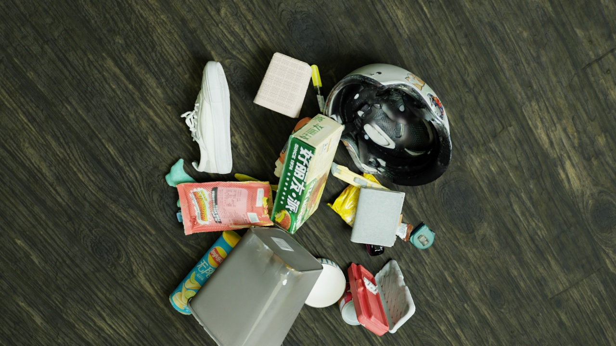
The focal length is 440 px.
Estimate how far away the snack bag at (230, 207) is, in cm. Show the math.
Endpoints: (180, 209), (272, 199)
Physical size ≈ 20.5 cm
Size in pixels = √((272 - 180)² + (209 - 199)²) = 93 px
Depth = focal length × physical size / size in pixels = 440 × 20.5 / 93 = 97.0 cm
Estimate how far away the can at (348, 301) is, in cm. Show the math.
Endpoints: (347, 282), (358, 325)
Physical size ≈ 10.5 cm
Size in pixels = √((358 - 347)² + (325 - 282)²) = 44 px
Depth = focal length × physical size / size in pixels = 440 × 10.5 / 44 = 105.0 cm
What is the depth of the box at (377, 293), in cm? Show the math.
Endpoints: (361, 265), (378, 335)
Physical size ≈ 16.2 cm
Size in pixels = √((378 - 361)² + (335 - 265)²) = 72 px
Depth = focal length × physical size / size in pixels = 440 × 16.2 / 72 = 99.0 cm
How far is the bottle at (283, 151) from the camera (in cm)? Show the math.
Endpoints: (306, 117), (274, 174)
Physical size ≈ 14.5 cm
Size in pixels = √((306 - 274)² + (174 - 117)²) = 65 px
Depth = focal length × physical size / size in pixels = 440 × 14.5 / 65 = 98.2 cm
